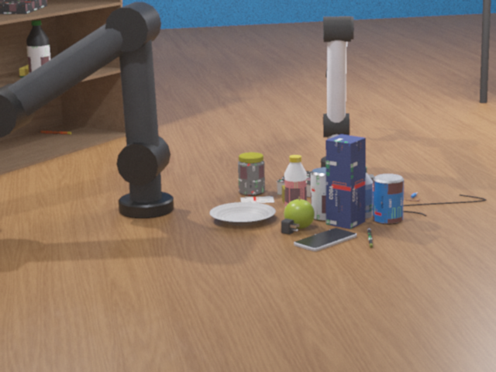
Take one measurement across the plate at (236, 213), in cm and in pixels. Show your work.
Real span ≈ 15.6 cm
Edge pixels: (210, 213), (273, 213)
Span in the image = 273 - 210 = 63 px
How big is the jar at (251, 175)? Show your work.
Real span ≈ 11.4 cm
Edge pixels: (251, 153), (251, 195)
Span in the image = 195 - 153 = 42 px
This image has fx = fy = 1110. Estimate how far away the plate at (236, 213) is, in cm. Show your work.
Distance = focal length · real span / span in the image = 1110 · 15.6 / 63 = 274.9 cm
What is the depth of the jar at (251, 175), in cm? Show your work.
Distance = focal length · real span / span in the image = 1110 · 11.4 / 42 = 301.3 cm
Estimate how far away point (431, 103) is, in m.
4.072
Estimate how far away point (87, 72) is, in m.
2.671
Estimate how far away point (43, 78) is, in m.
2.630
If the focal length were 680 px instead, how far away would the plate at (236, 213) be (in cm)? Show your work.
Distance = focal length · real span / span in the image = 680 · 15.6 / 63 = 168.4 cm
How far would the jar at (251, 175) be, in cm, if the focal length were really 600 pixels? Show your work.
Distance = focal length · real span / span in the image = 600 · 11.4 / 42 = 162.9 cm
